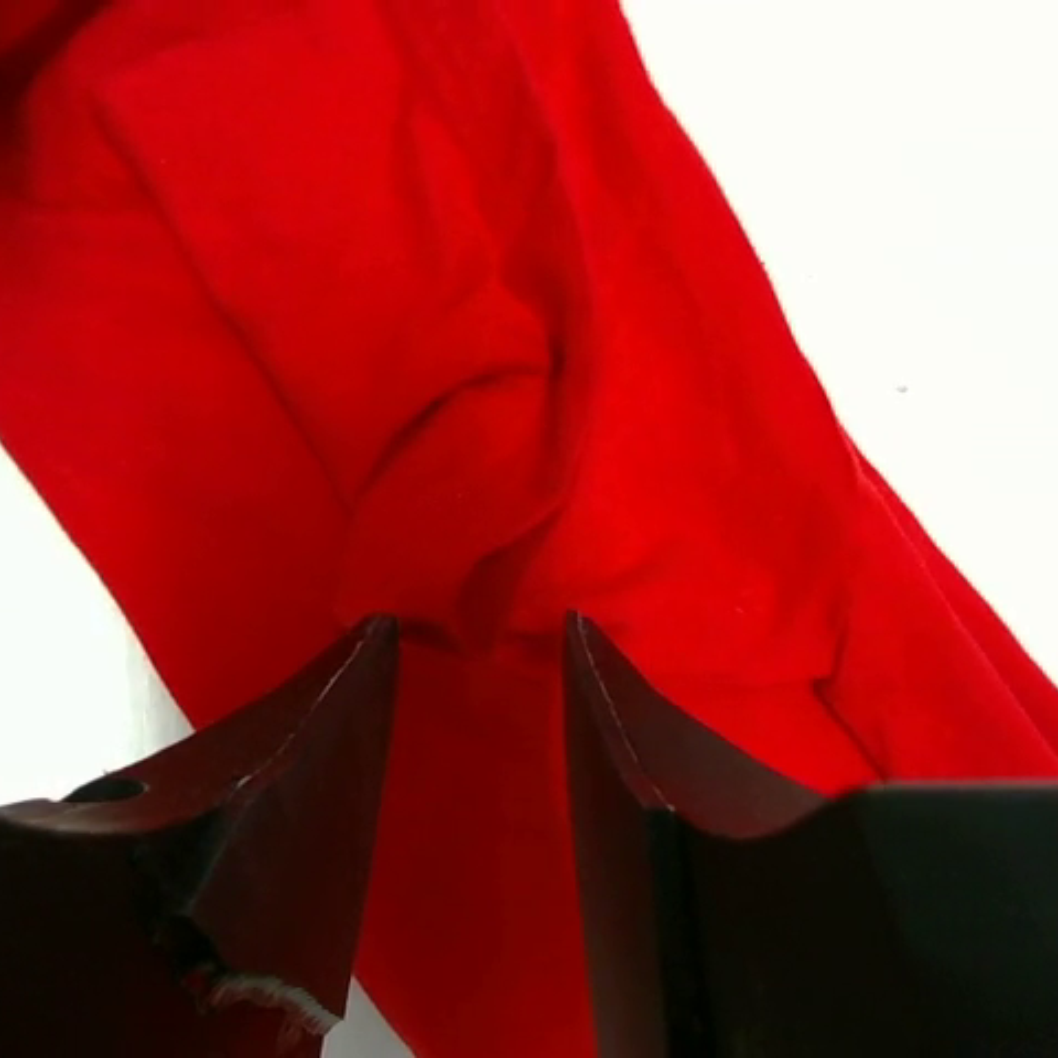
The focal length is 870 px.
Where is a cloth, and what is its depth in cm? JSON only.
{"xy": [349, 309], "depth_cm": 17.2}
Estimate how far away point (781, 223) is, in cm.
20.2
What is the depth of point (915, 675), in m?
0.177
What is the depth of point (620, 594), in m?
0.170
